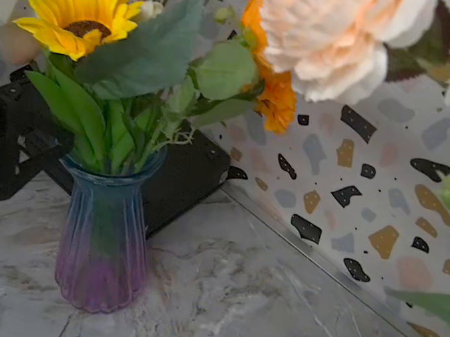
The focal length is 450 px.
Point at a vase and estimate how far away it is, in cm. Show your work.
Pixel: (101, 267)
Edges: (64, 226), (145, 232)
Span in pixels = sqrt((145 - 64)**2 + (232 - 226)**2) = 81 px
Actual span ~ 8.3 cm
Depth = focal length * actual span / span in pixels = 450 * 8.3 / 81 = 46.1 cm
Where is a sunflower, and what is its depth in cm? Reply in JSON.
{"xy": [87, 14], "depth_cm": 32.7}
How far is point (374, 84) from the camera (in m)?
0.139
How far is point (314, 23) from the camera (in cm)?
13.3
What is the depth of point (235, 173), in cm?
76.0
